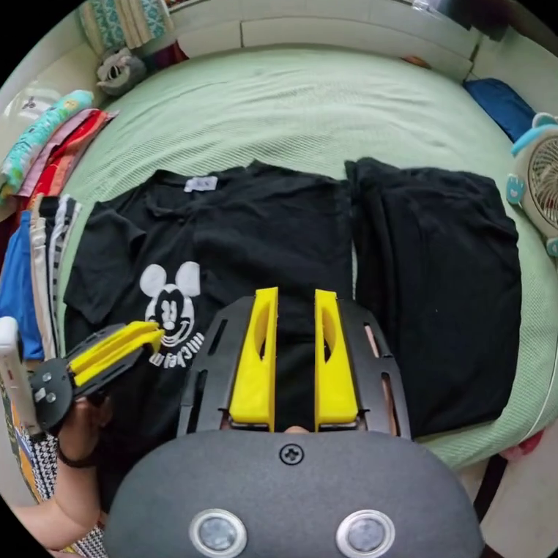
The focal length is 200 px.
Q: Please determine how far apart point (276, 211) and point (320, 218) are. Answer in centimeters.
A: 6.0 cm
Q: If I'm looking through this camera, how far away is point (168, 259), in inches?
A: 10.9 in
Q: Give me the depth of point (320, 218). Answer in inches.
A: 10.2 in
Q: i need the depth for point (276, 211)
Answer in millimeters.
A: 272 mm
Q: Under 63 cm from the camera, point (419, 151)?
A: Yes
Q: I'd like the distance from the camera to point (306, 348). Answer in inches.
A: 8.4 in
